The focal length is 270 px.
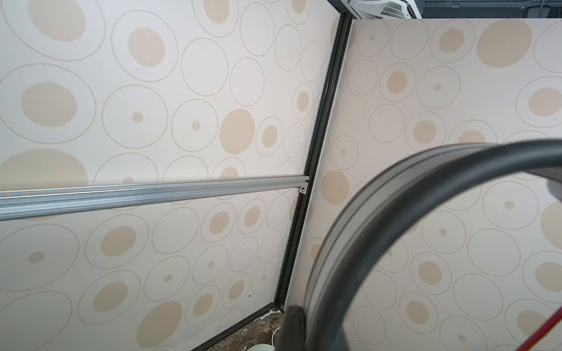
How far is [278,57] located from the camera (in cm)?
68.6

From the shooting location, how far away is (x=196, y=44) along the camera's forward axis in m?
0.530

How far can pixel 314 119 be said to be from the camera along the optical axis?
2.868 ft

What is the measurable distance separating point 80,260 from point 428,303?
2.570 feet

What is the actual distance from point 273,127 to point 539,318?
748mm

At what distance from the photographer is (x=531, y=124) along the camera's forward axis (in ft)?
1.783

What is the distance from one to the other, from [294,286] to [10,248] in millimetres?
759

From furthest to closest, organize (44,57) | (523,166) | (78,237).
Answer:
(78,237)
(44,57)
(523,166)

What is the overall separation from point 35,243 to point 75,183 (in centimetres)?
9.9

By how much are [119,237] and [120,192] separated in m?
0.107

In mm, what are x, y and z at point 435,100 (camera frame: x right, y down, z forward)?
(410, -186, 670)

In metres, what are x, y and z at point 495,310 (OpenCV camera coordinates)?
(0.509, 0.298, 0.599)

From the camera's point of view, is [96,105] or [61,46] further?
[96,105]

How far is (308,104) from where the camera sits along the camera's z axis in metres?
0.830

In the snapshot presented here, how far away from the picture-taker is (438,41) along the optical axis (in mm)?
663

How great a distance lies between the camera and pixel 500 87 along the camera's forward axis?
57.7 cm

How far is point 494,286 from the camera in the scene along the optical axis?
60.0 centimetres

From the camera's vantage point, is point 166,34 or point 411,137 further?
point 411,137

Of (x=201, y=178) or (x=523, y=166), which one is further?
(x=201, y=178)

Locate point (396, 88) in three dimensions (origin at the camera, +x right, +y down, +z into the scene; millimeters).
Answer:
(331, -232, 737)

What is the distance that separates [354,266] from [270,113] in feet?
2.255

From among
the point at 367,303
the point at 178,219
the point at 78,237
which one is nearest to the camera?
the point at 78,237

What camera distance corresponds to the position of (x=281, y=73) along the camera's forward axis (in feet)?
2.324
